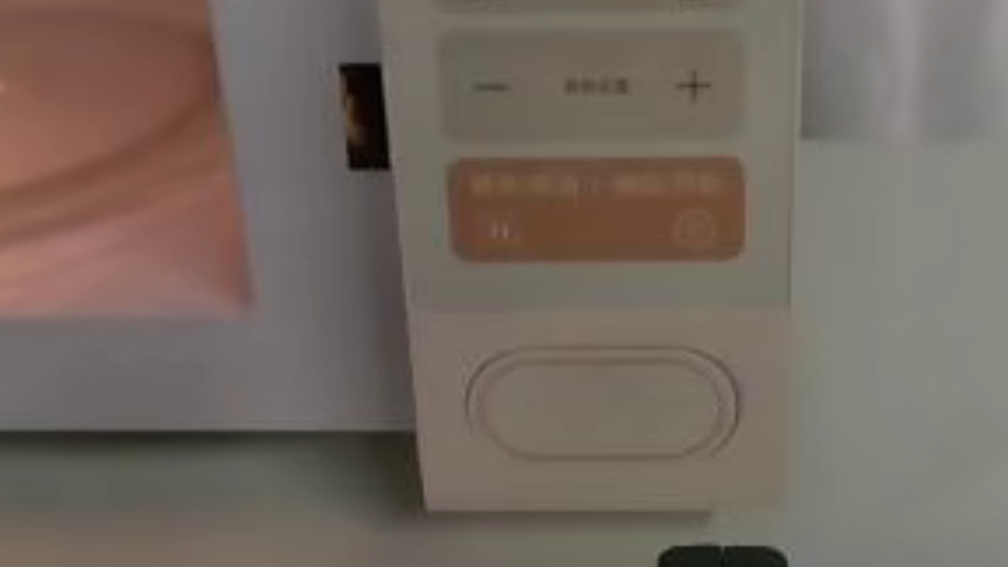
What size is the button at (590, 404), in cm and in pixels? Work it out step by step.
True span ≈ 5.6 cm
Edge pixels: (470, 404), (736, 404)
Span in pixels = 736 - 470 = 266 px
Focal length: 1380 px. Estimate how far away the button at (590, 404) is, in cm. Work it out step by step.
Depth = focal length · true span / span in pixels = 1380 · 5.6 / 266 = 29.1 cm
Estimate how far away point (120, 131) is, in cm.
40.3
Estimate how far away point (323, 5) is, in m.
0.257
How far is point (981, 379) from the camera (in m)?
0.375
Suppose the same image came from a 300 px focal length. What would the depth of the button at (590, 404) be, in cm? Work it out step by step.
Depth = focal length · true span / span in pixels = 300 · 5.6 / 266 = 6.3 cm
